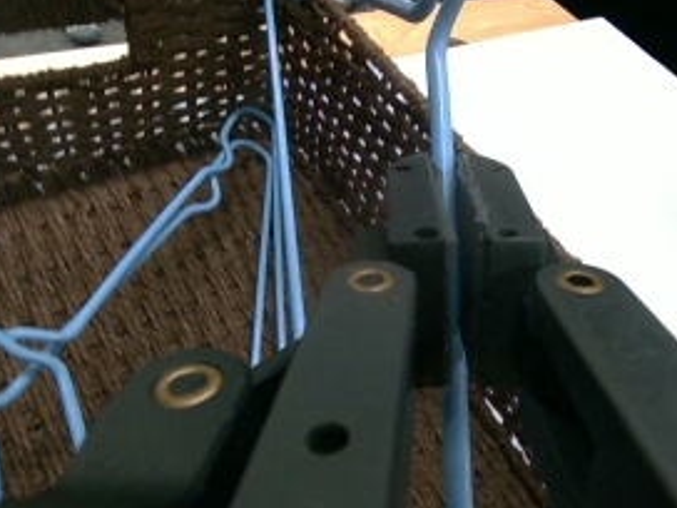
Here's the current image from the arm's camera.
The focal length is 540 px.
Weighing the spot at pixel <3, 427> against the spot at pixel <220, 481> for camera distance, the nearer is the spot at pixel <220, 481>.
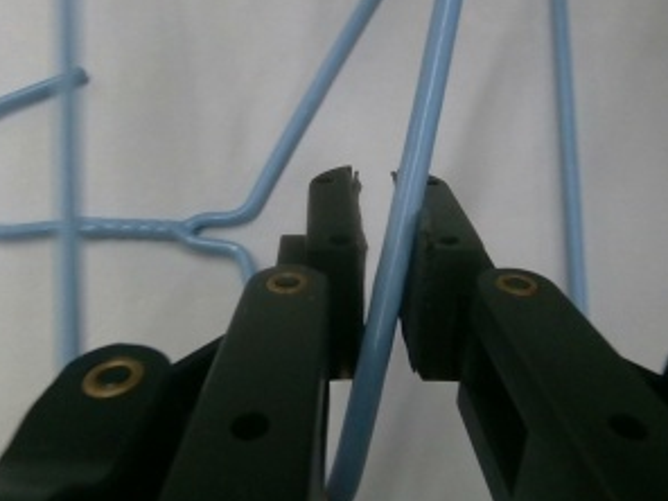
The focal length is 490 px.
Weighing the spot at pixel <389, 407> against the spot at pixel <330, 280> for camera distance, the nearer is the spot at pixel <330, 280>.
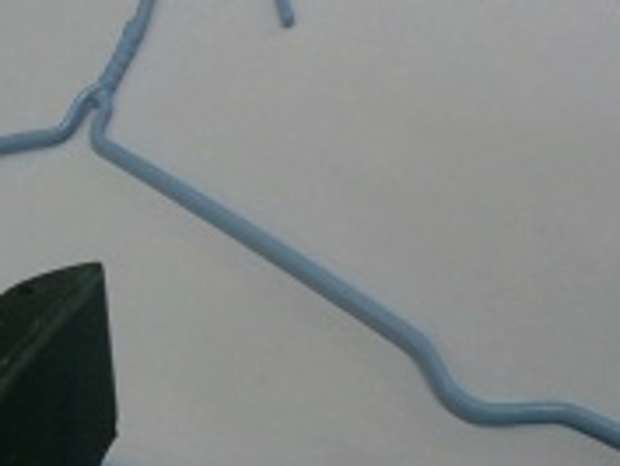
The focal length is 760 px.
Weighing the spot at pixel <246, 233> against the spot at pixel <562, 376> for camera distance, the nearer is the spot at pixel <562, 376>.
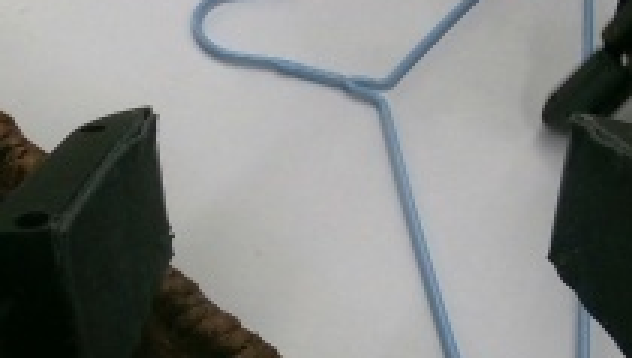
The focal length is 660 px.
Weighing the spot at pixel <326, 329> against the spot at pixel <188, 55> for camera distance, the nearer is the spot at pixel <326, 329>.
